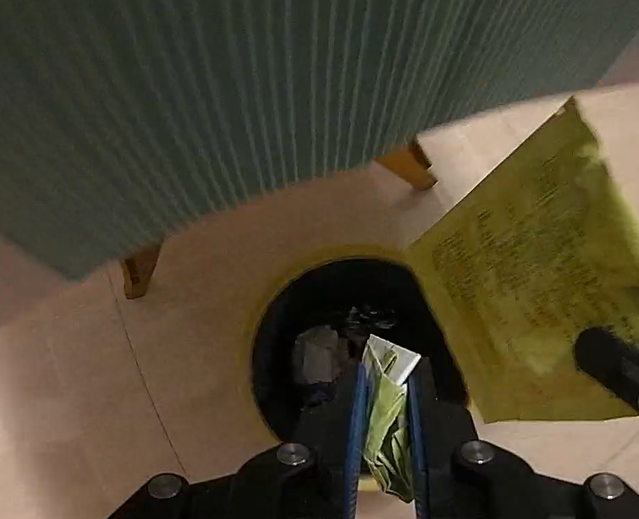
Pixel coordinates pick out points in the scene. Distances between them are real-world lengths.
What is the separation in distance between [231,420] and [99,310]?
29.5 cm

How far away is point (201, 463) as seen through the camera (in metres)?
0.61

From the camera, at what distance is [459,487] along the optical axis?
0.07 m

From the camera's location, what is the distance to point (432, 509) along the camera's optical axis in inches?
2.48

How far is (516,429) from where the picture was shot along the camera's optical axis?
2.007 ft

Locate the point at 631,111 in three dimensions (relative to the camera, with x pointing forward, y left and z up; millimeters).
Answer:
(802, -766, 382)

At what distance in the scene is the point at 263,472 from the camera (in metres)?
0.07

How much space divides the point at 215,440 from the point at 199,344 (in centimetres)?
15.6

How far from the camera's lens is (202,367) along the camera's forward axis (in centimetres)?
64.5

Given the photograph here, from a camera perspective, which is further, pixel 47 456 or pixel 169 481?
pixel 47 456

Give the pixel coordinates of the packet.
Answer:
(543, 264)

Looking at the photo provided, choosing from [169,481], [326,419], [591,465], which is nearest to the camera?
[169,481]

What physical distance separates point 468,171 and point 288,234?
1.147ft

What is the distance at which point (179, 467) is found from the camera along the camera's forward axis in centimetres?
60.3

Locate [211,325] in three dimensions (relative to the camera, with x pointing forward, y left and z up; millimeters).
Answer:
(663, 176, -105)

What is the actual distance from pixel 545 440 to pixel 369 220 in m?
0.49

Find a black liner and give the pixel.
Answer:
[289,320]

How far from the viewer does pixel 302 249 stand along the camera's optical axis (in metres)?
0.70

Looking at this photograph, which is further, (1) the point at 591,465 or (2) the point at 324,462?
(1) the point at 591,465

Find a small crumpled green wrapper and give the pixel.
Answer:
(387, 416)
